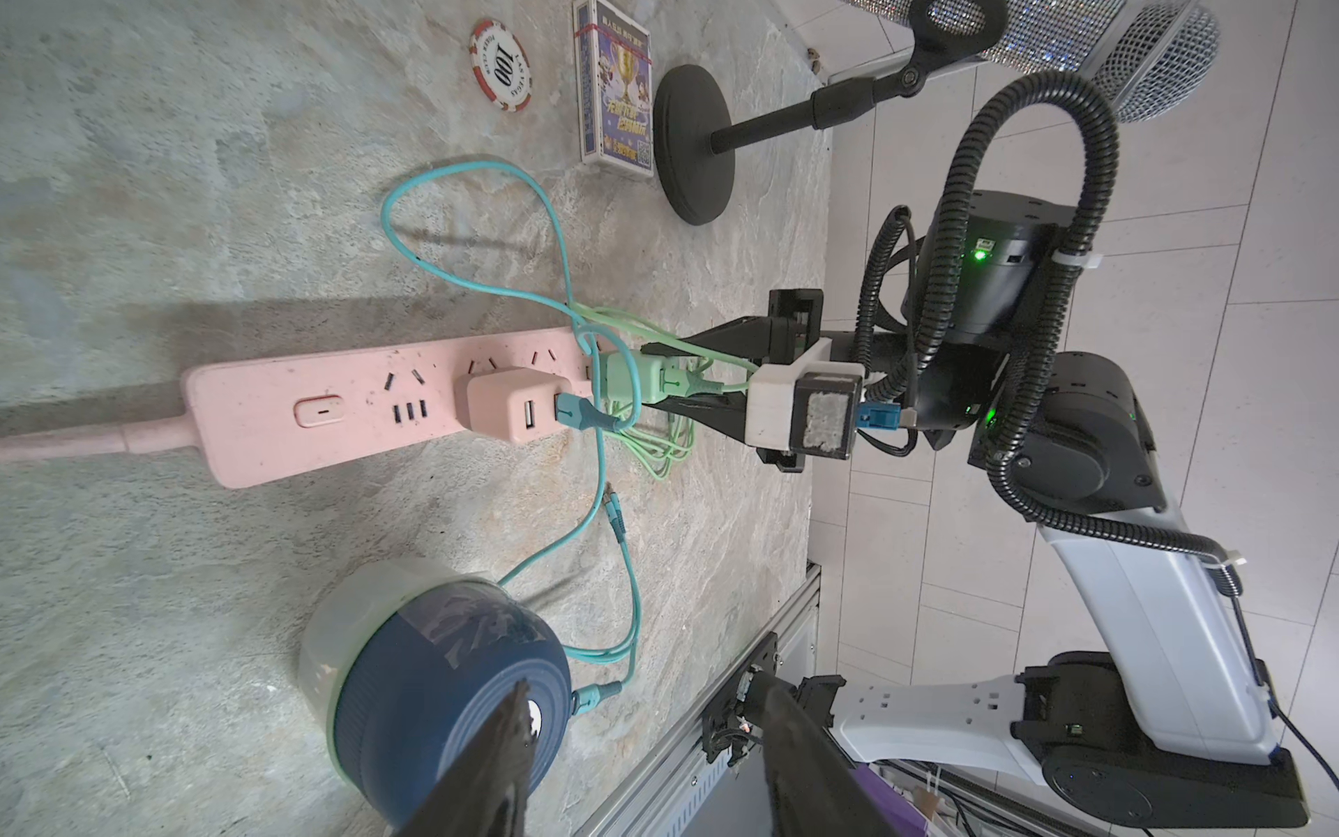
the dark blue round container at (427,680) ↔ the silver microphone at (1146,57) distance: 0.428 m
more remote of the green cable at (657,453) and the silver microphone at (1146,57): The green cable
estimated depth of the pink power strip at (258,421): 0.176 m
